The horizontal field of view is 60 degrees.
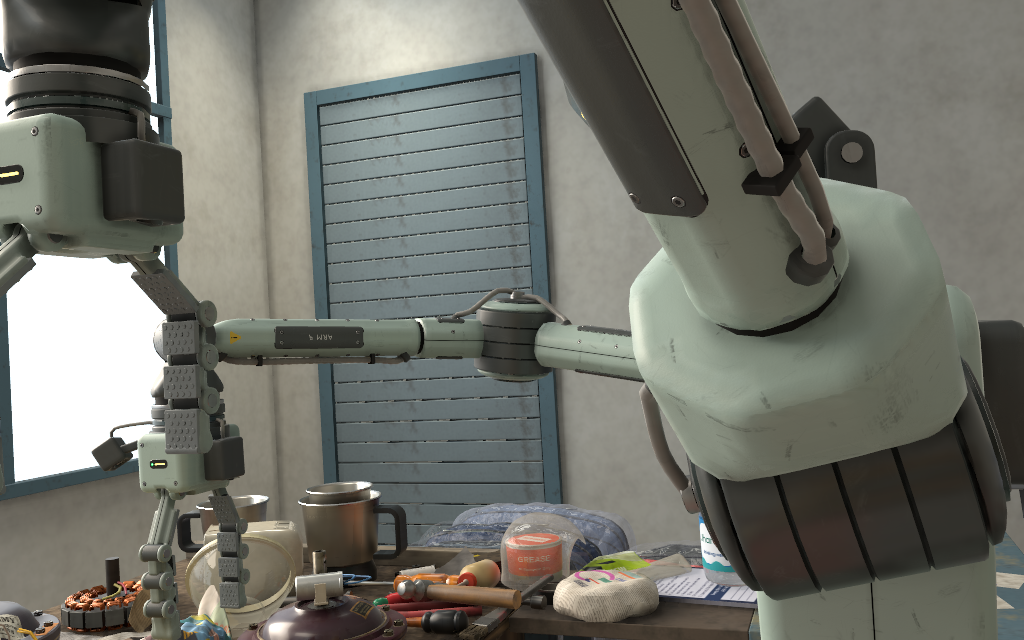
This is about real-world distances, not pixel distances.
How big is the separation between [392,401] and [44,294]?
1316mm

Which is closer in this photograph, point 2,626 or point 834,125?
point 834,125

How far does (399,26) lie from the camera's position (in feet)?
11.48

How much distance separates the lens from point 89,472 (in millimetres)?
2717

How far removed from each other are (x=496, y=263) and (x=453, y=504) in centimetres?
93.9

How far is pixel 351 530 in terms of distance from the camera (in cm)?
132.8

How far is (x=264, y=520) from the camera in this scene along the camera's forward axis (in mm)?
1472

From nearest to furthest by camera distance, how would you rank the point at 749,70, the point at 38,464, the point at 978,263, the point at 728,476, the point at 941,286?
the point at 749,70
the point at 941,286
the point at 728,476
the point at 38,464
the point at 978,263

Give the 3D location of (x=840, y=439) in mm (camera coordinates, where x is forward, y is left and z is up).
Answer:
(257, -96, -35)

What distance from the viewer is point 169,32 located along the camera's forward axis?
3241 mm

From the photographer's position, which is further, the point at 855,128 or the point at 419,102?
the point at 419,102

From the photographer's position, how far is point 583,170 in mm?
3238

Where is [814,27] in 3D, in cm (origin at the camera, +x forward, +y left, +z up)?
(296.4, -101.4, 98.1)

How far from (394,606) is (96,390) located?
6.578ft

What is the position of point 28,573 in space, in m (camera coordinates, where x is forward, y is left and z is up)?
(2.545, 1.392, -0.730)

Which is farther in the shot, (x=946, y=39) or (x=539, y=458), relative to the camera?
(x=539, y=458)

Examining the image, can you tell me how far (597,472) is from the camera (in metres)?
3.22

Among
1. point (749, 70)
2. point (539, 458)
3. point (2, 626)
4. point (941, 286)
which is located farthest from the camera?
point (539, 458)

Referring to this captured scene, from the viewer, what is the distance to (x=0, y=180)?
387mm

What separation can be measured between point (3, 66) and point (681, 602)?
241.6 cm

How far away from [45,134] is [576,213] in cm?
291.7

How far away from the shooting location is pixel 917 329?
24.5 cm

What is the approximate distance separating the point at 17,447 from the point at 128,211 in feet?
8.19
